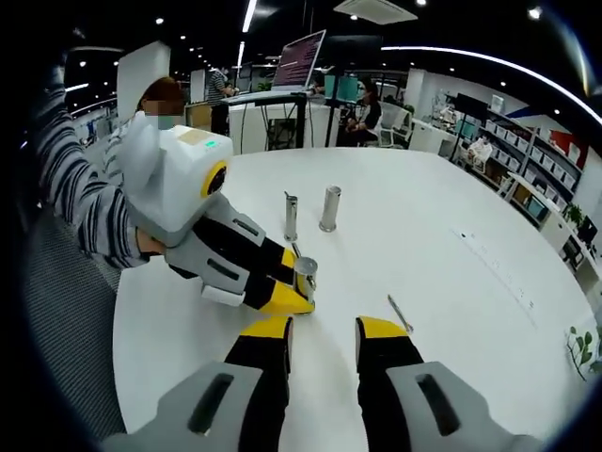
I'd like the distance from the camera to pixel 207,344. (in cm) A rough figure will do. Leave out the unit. 15
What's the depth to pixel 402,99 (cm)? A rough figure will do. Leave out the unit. 447
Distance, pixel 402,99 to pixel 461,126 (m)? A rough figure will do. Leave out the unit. 3.05
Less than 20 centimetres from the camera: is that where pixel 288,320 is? yes
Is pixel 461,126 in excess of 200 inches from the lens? no
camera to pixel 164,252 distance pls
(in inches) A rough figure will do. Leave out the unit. 4
